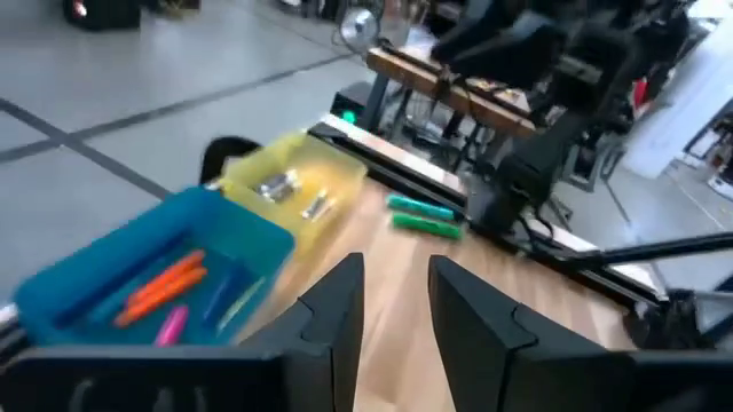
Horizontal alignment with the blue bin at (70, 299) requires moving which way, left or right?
Left.
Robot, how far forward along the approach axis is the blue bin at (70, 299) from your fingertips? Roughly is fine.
About 0.15 m.
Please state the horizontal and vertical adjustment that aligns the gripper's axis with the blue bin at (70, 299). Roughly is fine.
Left: 0.24 m, down: 0.11 m.
